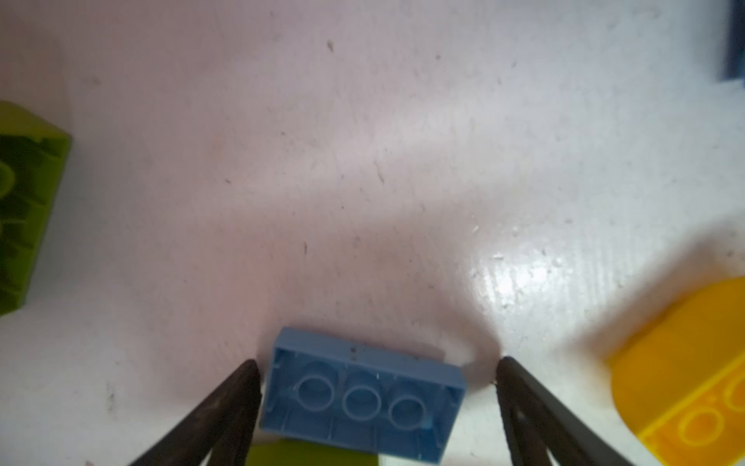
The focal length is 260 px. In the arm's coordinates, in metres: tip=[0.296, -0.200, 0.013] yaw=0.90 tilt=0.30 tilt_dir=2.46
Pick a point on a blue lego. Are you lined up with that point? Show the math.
Blue lego: pixel (350, 395)
Going straight down, the gripper lands at: (372, 379)
Gap right in the image ~ -0.008 m
Gap up in the image ~ -0.001 m
Image right, in the arm's axes = (cos(yaw), sin(yaw)) = (cos(0.90), sin(0.90)) = (0.622, 0.783)
Image up, in the arm's axes = (-sin(yaw), cos(yaw)) = (-0.783, 0.622)
Move = gap right * image right + gap up * image up = -0.008 * (0.622, 0.783) + (-0.001) * (-0.783, 0.622) = (-0.004, -0.007) m
Goal = tip + move = (0.296, -0.200) + (-0.004, -0.007) = (0.292, -0.207) m
Distance to move = sqrt((-0.004)**2 + (-0.007)**2) = 0.008 m
Lined up (within 0.02 m)? 0.008 < 0.02, so yes
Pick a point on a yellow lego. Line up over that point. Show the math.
Yellow lego: pixel (679, 367)
Going straight down, the gripper lands at: (372, 379)
Gap right in the image ~ 0.095 m
Gap up in the image ~ 0.013 m
Image right, in the arm's axes = (cos(yaw), sin(yaw)) = (cos(0.90), sin(0.90)) = (0.622, 0.783)
Image up, in the arm's axes = (-sin(yaw), cos(yaw)) = (-0.783, 0.622)
Move = gap right * image right + gap up * image up = 0.095 * (0.622, 0.783) + 0.013 * (-0.783, 0.622) = (0.049, 0.082) m
Goal = tip + move = (0.296, -0.200) + (0.049, 0.082) = (0.345, -0.118) m
Distance to move = sqrt(0.049**2 + 0.082**2) = 0.096 m
Already lined up (within 0.02 m)? 0.096 >= 0.02, so no
